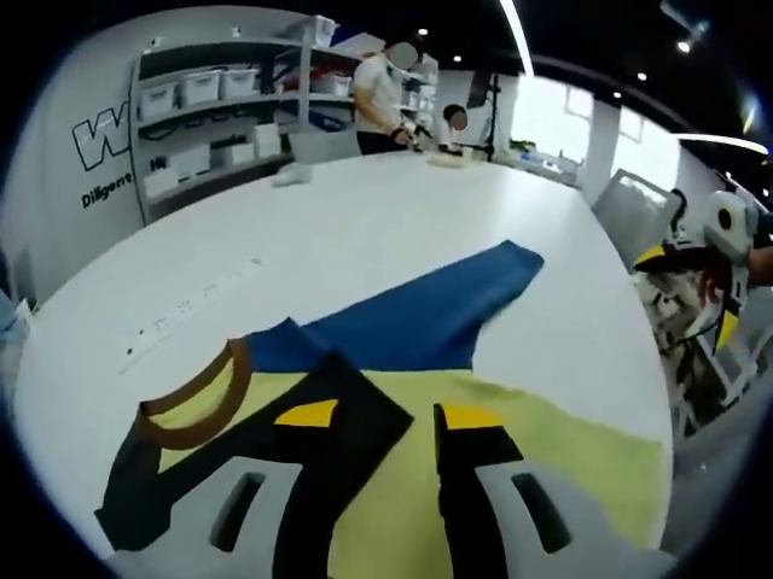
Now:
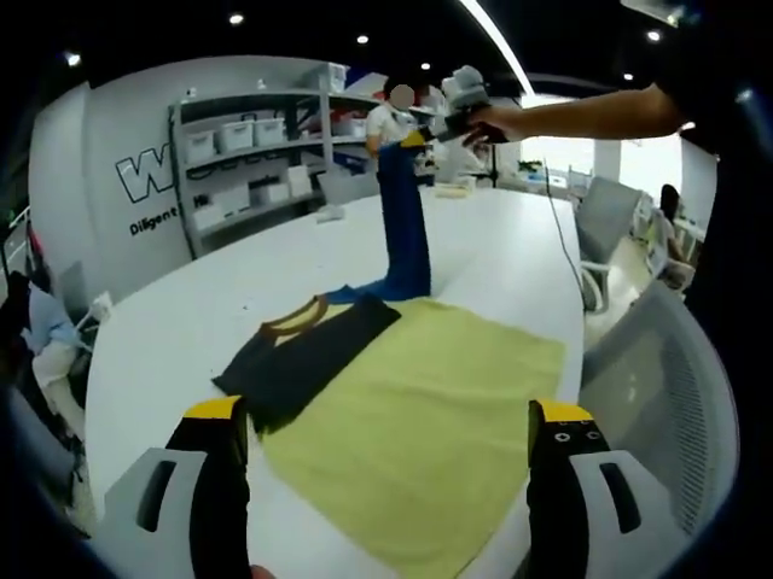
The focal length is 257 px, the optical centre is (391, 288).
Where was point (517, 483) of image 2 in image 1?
out of view
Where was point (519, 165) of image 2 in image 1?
[511, 143]
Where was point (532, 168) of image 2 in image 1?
[524, 148]
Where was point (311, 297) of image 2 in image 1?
[223, 345]
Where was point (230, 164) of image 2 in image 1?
[192, 122]
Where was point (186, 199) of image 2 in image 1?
[138, 162]
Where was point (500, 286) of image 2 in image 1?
[568, 327]
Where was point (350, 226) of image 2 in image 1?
[316, 191]
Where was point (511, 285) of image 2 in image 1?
[581, 324]
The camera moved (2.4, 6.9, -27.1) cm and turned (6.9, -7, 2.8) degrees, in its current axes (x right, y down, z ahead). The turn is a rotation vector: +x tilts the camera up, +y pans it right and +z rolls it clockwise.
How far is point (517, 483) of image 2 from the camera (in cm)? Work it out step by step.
In image 1: out of view, so can't triangulate
Depth by eye ≈ 17.0 cm
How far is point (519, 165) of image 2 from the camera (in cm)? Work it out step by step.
In image 1: (511, 143)
Lens distortion: too large to triangulate
Depth by eye ≈ 325.4 cm
